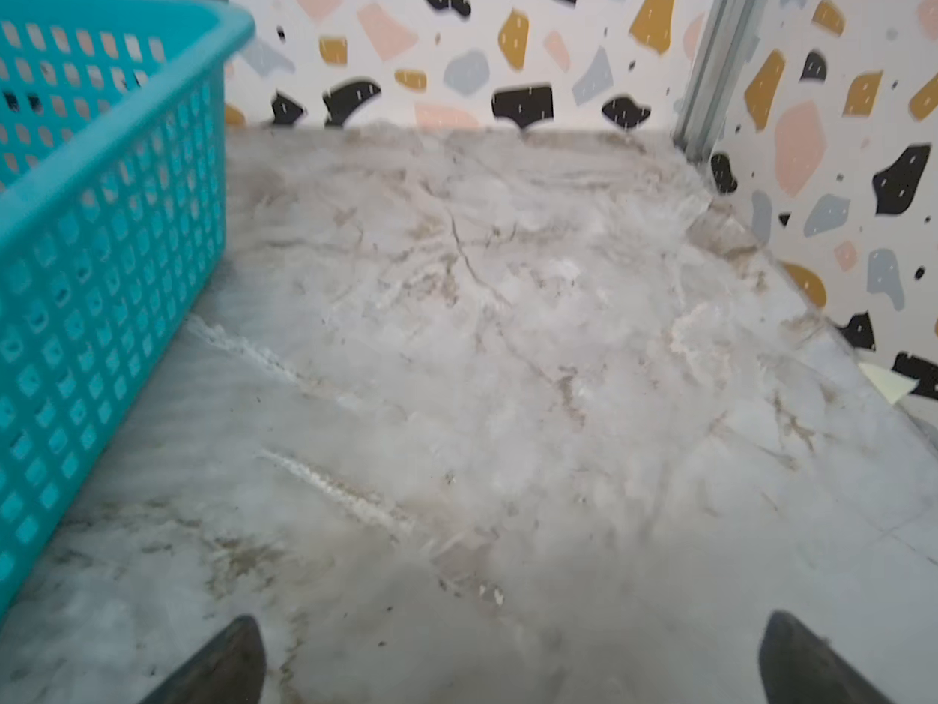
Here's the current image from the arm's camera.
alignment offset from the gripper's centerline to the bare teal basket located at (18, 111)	244 mm to the left / 75 mm up.
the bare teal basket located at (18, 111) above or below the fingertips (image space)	Above.
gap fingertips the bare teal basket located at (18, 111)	334 mm.
